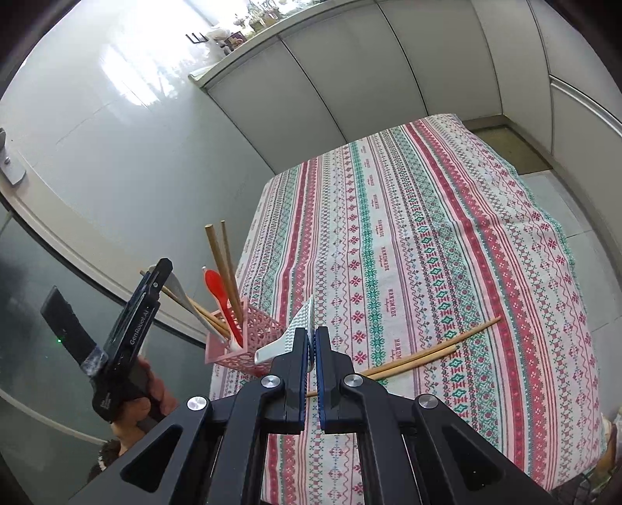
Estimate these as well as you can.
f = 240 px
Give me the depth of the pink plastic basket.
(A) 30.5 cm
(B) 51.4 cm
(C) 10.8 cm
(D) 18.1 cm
A
